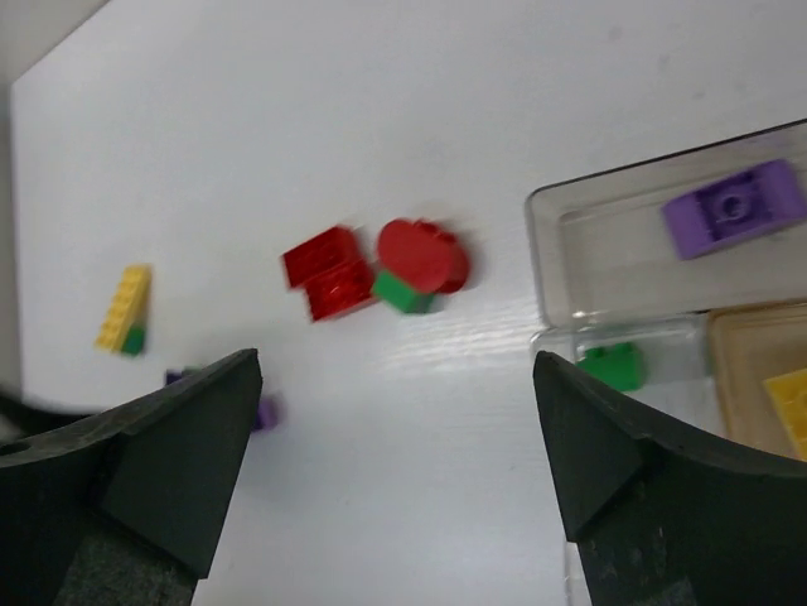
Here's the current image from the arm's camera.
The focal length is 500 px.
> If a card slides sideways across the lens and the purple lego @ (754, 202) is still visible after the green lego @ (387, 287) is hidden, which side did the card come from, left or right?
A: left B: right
A
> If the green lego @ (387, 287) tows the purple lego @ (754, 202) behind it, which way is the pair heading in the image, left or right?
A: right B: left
B
